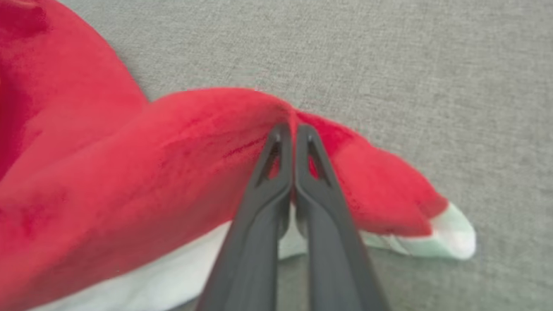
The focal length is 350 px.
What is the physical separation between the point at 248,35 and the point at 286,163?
4.57 inches

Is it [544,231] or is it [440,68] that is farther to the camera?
[440,68]

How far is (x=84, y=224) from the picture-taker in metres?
0.10

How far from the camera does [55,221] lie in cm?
10.8

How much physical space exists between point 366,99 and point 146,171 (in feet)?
0.28

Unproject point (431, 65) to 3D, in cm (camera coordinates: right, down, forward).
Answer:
(6.5, -3.8, 14.0)

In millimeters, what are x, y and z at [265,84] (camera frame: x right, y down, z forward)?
(-5, -33, 157)

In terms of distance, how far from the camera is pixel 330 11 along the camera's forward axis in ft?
0.58

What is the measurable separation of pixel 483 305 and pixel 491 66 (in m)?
0.09

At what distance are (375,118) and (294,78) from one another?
43mm

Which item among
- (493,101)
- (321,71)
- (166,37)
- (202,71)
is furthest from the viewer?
(166,37)

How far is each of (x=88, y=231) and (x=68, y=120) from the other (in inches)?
2.79

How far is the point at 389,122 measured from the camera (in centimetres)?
12.9

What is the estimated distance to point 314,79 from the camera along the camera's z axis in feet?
0.50

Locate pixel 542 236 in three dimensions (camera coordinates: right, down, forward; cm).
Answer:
(7.6, 2.4, 9.7)

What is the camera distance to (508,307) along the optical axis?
0.299 ft

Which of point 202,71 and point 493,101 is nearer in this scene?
point 493,101

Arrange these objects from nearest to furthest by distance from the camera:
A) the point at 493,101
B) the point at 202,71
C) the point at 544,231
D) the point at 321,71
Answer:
1. the point at 544,231
2. the point at 493,101
3. the point at 321,71
4. the point at 202,71

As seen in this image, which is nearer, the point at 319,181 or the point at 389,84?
the point at 319,181

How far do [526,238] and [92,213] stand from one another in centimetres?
12.4

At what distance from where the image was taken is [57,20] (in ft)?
0.61

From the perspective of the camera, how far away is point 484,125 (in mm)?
119

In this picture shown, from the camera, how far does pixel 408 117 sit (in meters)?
0.13
